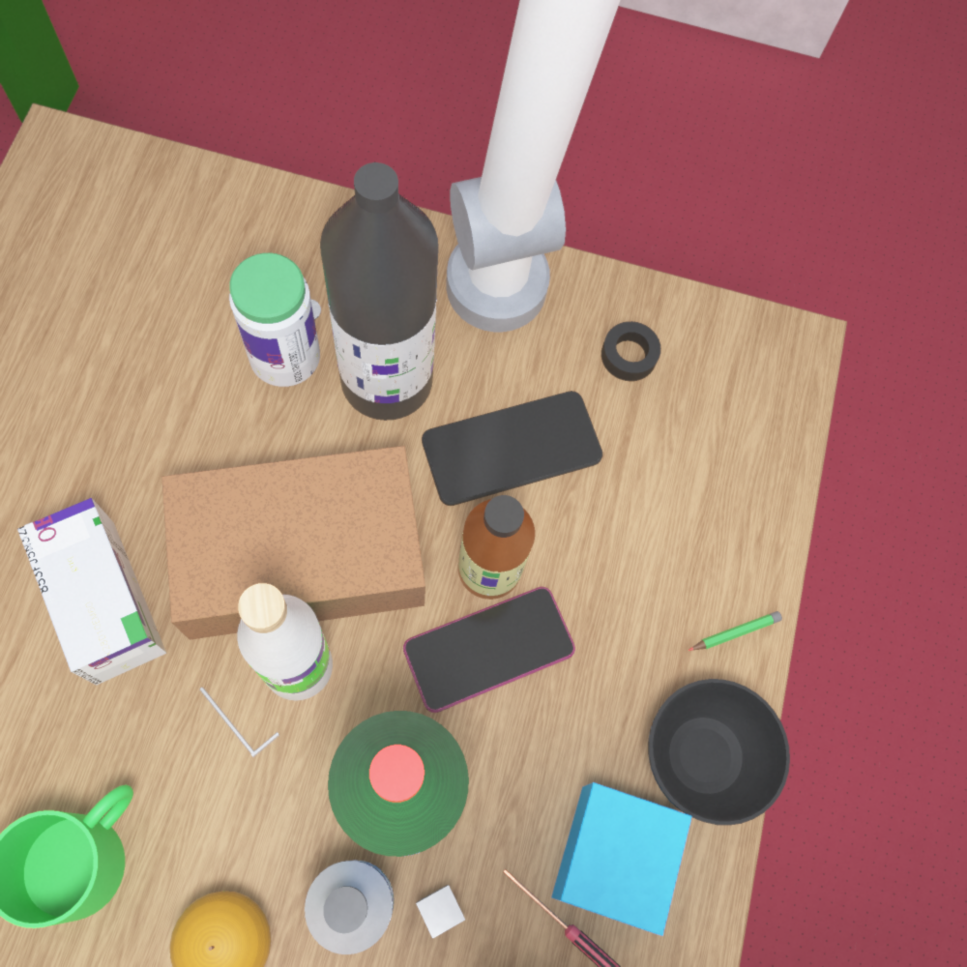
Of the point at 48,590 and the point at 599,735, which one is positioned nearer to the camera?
the point at 48,590

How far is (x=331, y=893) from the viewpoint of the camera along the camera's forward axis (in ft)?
2.378

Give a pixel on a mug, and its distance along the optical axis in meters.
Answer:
[62,864], 0.837 meters

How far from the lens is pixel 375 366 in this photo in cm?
87.9

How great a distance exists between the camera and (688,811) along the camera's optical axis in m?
0.838

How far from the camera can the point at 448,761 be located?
2.096 feet

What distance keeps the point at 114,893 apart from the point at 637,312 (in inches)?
27.49

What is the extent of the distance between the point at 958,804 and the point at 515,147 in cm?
156.3

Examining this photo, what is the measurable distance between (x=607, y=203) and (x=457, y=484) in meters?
1.397

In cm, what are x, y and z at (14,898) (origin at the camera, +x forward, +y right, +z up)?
(79.6, -35.6, -31.5)

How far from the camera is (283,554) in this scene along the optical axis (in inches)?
33.90

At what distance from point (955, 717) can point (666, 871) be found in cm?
128.5

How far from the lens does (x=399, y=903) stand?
84.7 cm

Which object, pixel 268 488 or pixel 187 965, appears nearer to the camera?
pixel 187 965

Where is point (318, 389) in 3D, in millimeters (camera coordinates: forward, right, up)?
(992, -156, 89)

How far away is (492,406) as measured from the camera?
3.274 ft

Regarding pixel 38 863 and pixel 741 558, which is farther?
pixel 741 558

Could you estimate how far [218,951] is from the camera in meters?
0.764
